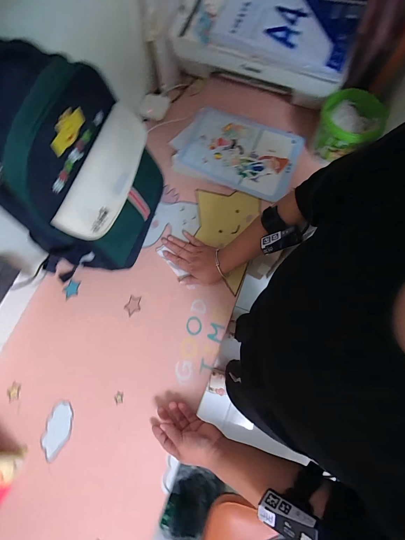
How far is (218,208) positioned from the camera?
65.1cm

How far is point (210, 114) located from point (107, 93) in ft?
1.102

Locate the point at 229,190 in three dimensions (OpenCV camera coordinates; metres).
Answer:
(0.068, -0.201, 0.658)

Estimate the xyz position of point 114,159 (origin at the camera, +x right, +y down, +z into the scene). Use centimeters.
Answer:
(-15.8, -19.9, 46.9)

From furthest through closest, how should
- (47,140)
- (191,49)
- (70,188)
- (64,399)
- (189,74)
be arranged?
1. (189,74)
2. (191,49)
3. (64,399)
4. (70,188)
5. (47,140)

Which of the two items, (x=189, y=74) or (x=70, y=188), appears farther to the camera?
(x=189, y=74)

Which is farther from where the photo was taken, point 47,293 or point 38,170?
point 47,293

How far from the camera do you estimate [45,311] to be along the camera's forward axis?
575mm

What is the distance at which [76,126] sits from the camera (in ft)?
1.262

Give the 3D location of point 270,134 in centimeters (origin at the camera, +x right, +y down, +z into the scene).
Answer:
(18.1, -36.0, 69.3)

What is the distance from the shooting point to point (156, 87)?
0.712m

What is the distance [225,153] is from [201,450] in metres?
0.652

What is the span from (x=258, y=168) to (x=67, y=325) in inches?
23.21

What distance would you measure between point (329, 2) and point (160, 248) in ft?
2.153

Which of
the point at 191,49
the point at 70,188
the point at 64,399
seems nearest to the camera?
the point at 70,188

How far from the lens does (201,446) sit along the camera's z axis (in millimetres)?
428

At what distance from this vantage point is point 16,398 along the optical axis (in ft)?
1.749

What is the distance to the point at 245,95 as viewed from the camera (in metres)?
0.749

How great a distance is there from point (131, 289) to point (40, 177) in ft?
0.972

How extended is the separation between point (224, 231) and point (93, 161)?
1.044ft

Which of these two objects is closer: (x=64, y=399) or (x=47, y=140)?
(x=47, y=140)

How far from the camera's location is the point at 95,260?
516 mm

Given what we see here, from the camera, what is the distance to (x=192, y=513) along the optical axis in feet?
3.307
